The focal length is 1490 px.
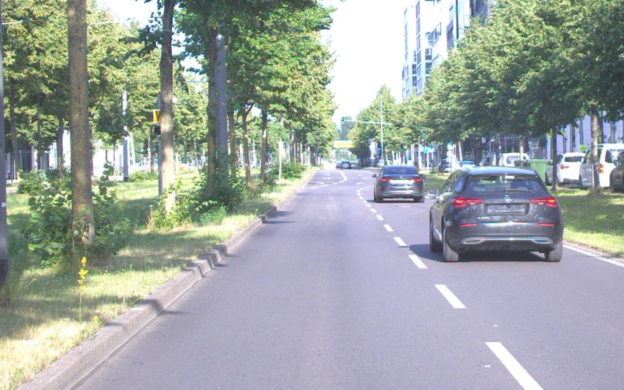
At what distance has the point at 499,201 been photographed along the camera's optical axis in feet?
69.4

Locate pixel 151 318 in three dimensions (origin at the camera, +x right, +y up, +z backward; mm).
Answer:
(-1433, -1095, -13280)

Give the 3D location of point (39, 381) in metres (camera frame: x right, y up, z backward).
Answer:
(-1.69, -1.15, -9.28)

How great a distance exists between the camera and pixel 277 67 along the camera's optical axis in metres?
48.5

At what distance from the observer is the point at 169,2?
29613mm

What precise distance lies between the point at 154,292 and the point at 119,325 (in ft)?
8.73

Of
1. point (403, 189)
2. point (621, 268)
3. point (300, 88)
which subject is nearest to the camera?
point (621, 268)

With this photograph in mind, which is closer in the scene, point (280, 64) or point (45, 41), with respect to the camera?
point (280, 64)

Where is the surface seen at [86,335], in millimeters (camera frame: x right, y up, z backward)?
(-1741, -1077, -11518)

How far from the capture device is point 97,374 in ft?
34.2

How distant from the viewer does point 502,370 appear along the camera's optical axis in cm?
1086

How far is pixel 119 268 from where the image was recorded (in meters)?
18.4

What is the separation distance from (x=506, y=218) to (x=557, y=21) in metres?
28.0

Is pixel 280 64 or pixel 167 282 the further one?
pixel 280 64

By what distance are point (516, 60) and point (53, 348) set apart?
47.5 m

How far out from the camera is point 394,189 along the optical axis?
181ft

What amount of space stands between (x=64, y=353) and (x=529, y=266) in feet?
39.1

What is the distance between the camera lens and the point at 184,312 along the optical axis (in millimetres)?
15039

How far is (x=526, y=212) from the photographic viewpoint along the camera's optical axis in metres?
20.9

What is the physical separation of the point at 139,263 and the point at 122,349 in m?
7.32

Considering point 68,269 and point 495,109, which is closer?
point 68,269

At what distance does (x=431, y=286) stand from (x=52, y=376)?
29.6 ft

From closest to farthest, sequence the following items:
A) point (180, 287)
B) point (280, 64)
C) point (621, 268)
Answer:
1. point (180, 287)
2. point (621, 268)
3. point (280, 64)
